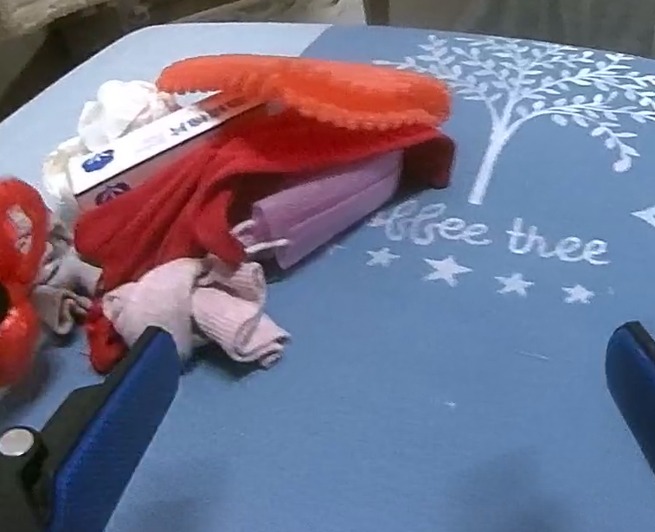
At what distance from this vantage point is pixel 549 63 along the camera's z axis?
0.324 meters

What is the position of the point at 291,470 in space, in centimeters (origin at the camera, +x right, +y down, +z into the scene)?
(-1.4, 7.2, 17.7)

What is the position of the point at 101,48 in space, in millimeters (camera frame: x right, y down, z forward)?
(-980, -869, 1965)

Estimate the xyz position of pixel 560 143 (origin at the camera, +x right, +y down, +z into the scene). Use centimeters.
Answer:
(12.9, -6.6, 26.9)

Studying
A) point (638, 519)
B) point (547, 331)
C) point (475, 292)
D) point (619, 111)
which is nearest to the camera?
point (638, 519)

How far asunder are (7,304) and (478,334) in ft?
0.604

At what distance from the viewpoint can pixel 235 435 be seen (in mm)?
191

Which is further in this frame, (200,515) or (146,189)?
(146,189)

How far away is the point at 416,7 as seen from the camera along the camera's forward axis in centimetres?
65.4

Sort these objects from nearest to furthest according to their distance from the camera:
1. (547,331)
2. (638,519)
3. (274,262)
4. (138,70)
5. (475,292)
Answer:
(638,519) < (547,331) < (475,292) < (274,262) < (138,70)

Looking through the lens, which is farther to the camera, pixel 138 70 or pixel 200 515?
pixel 138 70

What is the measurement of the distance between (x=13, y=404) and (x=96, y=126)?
145 millimetres

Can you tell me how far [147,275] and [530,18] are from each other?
1.065m

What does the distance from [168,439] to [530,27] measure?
43.34 inches

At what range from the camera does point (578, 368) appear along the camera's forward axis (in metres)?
0.179

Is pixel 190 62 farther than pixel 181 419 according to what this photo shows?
Yes

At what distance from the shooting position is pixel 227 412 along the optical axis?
19.8 cm

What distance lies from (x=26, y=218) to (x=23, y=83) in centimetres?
178.7

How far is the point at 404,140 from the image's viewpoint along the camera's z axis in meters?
0.226

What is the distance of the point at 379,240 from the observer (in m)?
0.246

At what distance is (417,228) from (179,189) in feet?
0.359

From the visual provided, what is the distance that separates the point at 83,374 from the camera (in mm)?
221

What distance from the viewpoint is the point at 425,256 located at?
233mm
